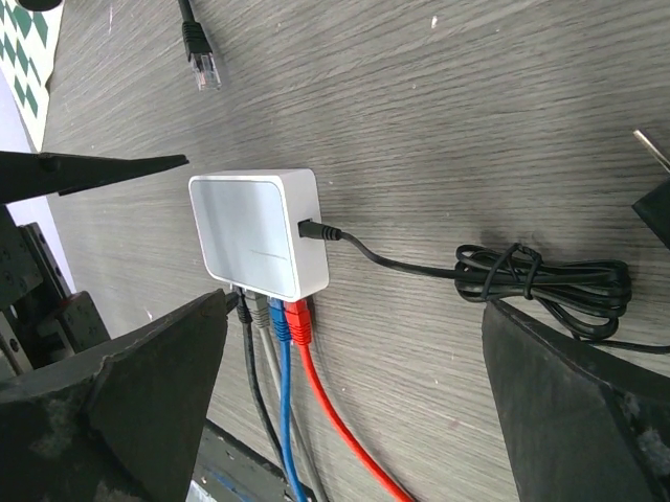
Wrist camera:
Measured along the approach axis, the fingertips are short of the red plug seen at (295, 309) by 0.059 metres.
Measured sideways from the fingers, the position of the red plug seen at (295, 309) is 0.033 metres to the left.
